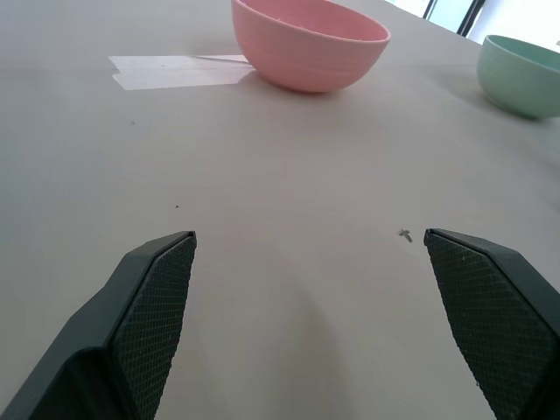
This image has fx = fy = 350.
Camera distance of the spot at (204,75)?
A) 29.4 cm B) 115.0 cm C) 14.9 cm D) 58.2 cm
A
Which object lies further away from the lens, the spot at (242,362) or the pink bowl at (310,42)?
A) the spot at (242,362) B) the pink bowl at (310,42)
B
The spot at (249,350) is it farther from camera than the spot at (185,87)?
A) Yes B) No
B
Checking: how far is the spot at (300,257) from the pink bowl at (310,42)?
A) 16.8 cm B) 60.2 cm C) 31.8 cm D) 114.0 cm
A
which is nearer, the spot at (521,375) or the spot at (402,229)
A) the spot at (402,229) B) the spot at (521,375)
B
Measure the spot at (185,87) to the spot at (249,350), straight line.
A) 46.2 cm B) 97.3 cm C) 21.9 cm D) 205.0 cm
C
From this vantage point, how far off is the spot at (300,257)?
A) 55.8 cm B) 16.0 cm C) 29.9 cm D) 104.0 cm
B
How far from the spot at (204,75) is the spot at (402,229)?
A) 21.0 cm B) 11.3 cm
A
